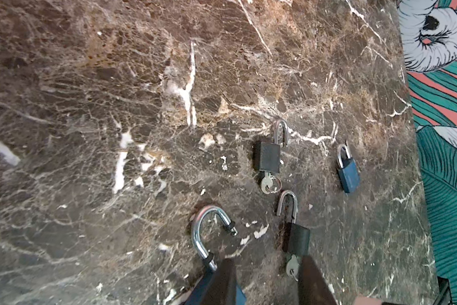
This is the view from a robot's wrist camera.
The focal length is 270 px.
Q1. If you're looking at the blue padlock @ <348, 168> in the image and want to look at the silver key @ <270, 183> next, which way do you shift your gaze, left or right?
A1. Left.

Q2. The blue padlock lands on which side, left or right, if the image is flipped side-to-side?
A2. Left.

